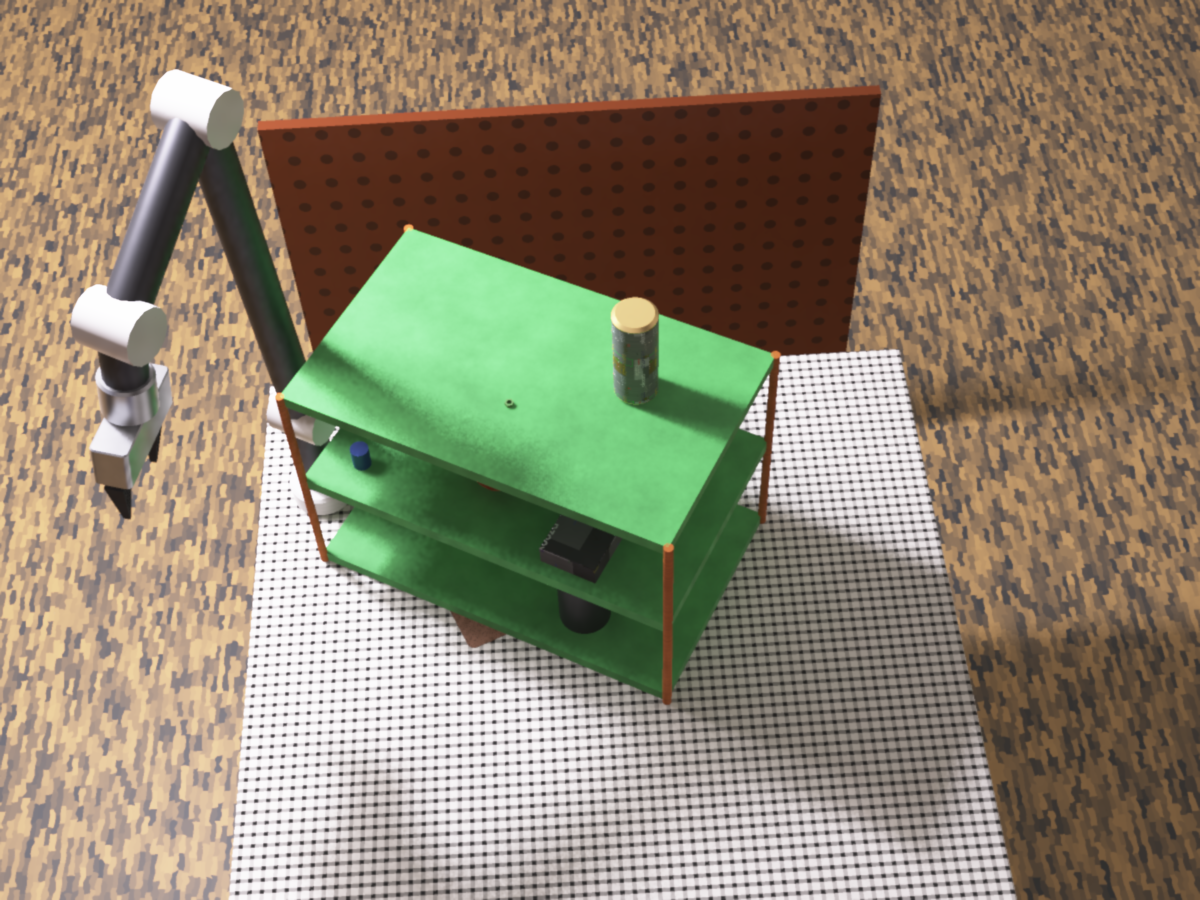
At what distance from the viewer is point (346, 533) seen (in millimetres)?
2279

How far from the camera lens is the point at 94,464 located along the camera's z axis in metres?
1.78

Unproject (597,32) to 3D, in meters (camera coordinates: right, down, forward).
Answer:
(-0.006, -0.976, 3.957)

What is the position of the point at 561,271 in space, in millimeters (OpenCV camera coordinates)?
(-64, -297, 2817)

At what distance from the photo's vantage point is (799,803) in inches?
80.43

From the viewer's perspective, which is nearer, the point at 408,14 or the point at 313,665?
the point at 313,665

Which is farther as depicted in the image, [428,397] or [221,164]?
[428,397]

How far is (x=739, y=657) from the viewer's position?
2.17 m

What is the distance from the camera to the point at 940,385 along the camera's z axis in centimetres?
329.0

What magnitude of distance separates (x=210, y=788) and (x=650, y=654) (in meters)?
1.02

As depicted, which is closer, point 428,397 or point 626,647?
point 428,397

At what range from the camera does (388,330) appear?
6.749ft

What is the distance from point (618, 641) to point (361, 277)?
928 mm

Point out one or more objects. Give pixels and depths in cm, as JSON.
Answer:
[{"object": "box", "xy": [578, 548], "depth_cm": 202.0}, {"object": "cap", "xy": [360, 456], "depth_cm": 211.2}]

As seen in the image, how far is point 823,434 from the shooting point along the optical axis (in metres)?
2.38

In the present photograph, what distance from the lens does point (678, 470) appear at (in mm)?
1918

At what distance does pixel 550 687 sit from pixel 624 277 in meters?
0.91

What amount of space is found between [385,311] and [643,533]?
1.500 feet
